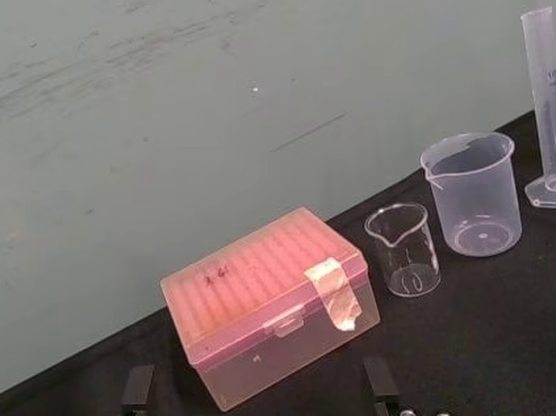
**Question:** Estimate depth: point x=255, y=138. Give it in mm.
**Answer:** 683

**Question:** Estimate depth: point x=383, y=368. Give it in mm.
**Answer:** 172

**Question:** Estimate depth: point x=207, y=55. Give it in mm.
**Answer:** 622

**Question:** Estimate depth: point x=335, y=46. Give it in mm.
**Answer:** 677

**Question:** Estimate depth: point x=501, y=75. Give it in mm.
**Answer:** 792

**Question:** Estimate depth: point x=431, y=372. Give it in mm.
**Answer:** 293

